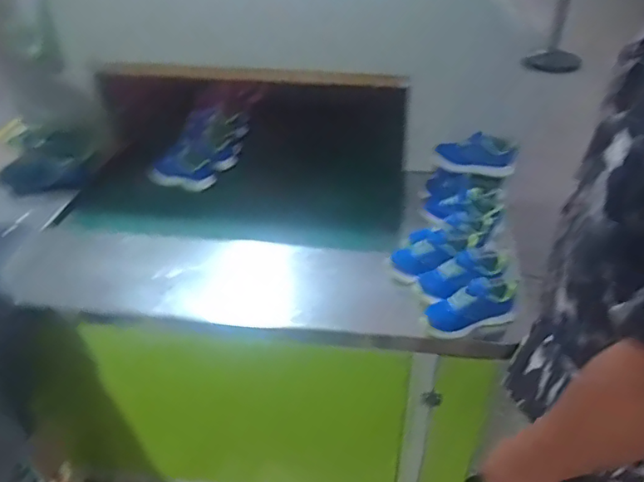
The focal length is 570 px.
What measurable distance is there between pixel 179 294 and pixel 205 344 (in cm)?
15.0

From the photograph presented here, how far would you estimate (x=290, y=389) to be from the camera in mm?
1235

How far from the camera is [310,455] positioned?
131.5cm

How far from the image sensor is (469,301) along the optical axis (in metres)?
0.957

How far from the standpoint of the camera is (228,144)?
62.71 inches

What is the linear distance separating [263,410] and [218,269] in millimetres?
352

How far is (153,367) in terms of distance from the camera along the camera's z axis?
1.217 metres

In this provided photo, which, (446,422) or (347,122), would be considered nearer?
(446,422)

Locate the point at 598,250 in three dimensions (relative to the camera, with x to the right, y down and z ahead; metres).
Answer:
(0.278, 0.010, 0.561)

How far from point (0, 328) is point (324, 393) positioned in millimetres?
632

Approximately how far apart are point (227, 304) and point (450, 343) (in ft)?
1.386

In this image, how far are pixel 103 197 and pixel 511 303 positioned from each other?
3.128 ft

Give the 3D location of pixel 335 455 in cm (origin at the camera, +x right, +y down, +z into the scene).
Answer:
(3.1, 49.7, 130.4)

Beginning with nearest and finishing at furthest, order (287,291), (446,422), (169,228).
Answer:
1. (287,291)
2. (446,422)
3. (169,228)

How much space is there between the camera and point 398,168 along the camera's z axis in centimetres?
140.6

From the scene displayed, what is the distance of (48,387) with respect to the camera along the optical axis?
1.173m

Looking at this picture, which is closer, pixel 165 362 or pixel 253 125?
pixel 165 362

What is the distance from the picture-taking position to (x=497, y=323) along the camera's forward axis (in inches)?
38.48

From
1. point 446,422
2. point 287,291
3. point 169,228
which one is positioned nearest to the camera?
point 287,291

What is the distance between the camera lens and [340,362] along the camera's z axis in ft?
3.896

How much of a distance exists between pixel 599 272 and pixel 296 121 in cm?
101.7

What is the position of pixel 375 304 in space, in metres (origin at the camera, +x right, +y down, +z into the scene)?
(0.100, 0.119, 1.060)
